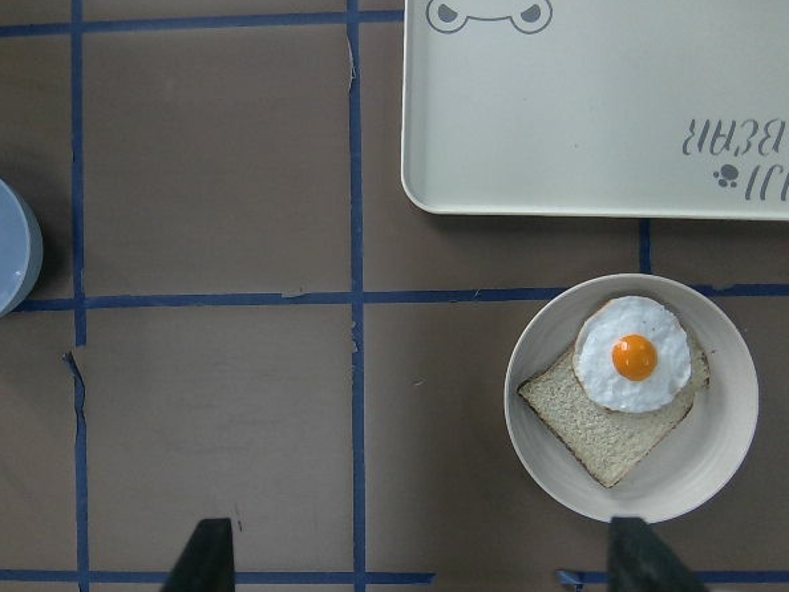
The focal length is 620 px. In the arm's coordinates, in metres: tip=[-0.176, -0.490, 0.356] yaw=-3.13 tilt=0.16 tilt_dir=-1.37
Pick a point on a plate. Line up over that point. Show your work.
Plate: pixel (723, 458)
Where the gripper would land: (400, 399)
Gap right in the picture ≈ 0.256 m
Gap up in the picture ≈ -0.049 m
Picture right, in the arm's axes = (cos(yaw), sin(yaw)) = (cos(-3.13), sin(-3.13)) = (-1.000, -0.012)
Picture up, in the arm's axes = (-sin(yaw), cos(yaw)) = (0.012, -1.000)
Move = gap right * picture right + gap up * picture up = 0.256 * (-1.000, -0.012) + (-0.049) * (0.012, -1.000) = (-0.257, 0.046) m
New position = tip + move = (-0.176, -0.490) + (-0.257, 0.046) = (-0.433, -0.444) m
Distance to move = sqrt((-0.257)^2 + 0.046^2) = 0.261 m
Lined up already (within 0.02 m)? 0.261 >= 0.02, so no
